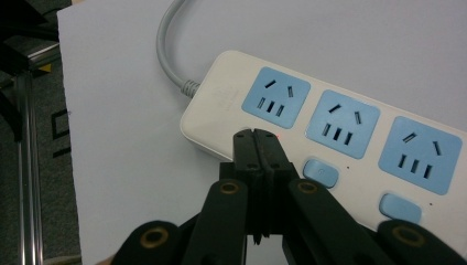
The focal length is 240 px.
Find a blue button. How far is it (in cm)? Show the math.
Pixel: (321, 171)
Edges: (305, 165), (337, 180)
Apparent span = sqrt((337 - 305)^2 + (180 - 165)^2) = 35 px
Actual span ≈ 1.8 cm
Depth = focal length * actual span / apparent span = 240 * 1.8 / 35 = 12.3 cm
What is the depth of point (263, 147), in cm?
9.6
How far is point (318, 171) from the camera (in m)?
0.131
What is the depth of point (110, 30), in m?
0.229
